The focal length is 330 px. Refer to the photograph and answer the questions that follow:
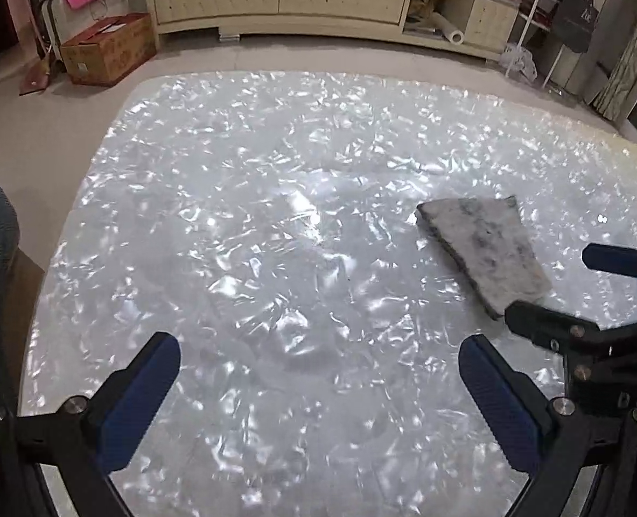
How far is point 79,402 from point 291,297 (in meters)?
0.137

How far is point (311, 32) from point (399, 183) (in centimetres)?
132.2

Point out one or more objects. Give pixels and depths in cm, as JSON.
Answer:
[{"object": "cloth", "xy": [487, 254], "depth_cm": 20.7}, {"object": "cardboard box", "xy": [107, 47], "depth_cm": 86.2}]

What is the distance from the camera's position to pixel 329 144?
0.259 m

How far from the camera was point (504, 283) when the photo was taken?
0.645 feet

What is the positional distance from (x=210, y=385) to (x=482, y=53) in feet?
5.980

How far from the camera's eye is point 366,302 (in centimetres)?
19.4

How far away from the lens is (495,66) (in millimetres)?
1369

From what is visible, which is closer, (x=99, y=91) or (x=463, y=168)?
(x=463, y=168)

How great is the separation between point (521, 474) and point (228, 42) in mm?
1582

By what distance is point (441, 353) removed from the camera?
7.11 inches

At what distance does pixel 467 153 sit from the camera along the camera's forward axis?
0.275 m

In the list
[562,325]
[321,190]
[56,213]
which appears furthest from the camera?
[56,213]

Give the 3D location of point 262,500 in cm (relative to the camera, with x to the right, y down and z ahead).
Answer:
(-2.8, 12.3, 13.3)

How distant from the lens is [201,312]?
0.180 metres

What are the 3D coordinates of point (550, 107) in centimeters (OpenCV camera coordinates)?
(119.6, -75.0, 125.4)

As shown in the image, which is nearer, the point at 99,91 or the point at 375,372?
the point at 375,372

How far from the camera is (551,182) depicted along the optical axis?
274 millimetres
